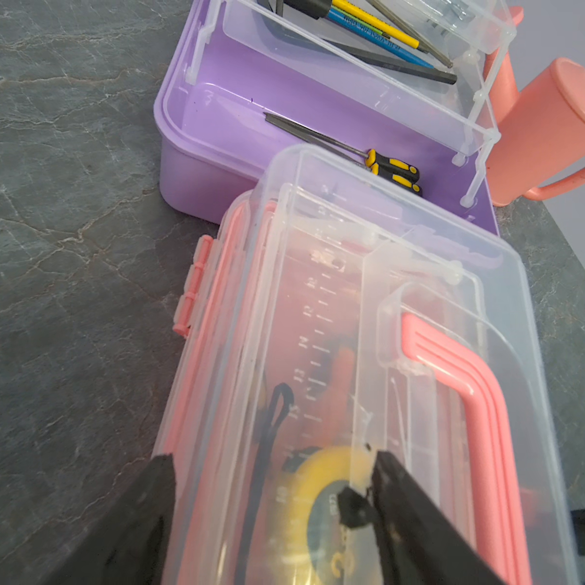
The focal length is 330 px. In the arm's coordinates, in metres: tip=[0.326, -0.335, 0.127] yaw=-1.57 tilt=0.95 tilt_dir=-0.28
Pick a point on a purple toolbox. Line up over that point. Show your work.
Purple toolbox: pixel (238, 110)
Spot straight below the gripper: (191, 459)
Error right in the picture ≈ 0.019 m
Error up in the picture ≈ 0.276 m
Picture right, in the arm's axes = (cos(yaw), sin(yaw)) = (cos(-1.57), sin(-1.57)) = (0.001, -1.000)
Picture up, in the arm's axes = (-sin(yaw), cos(yaw)) = (1.000, 0.001)
Move = error right · picture right + error up · picture up = 0.019 · (0.001, -1.000) + 0.276 · (1.000, 0.001) = (0.276, -0.019) m
Target = tip + move = (0.326, -0.335) + (0.276, -0.019) = (0.602, -0.354) m
Distance to move = √(0.276² + (-0.019)²) = 0.277 m
Lined up to begin with (within 0.02 m)? 0.277 ≥ 0.02, so no
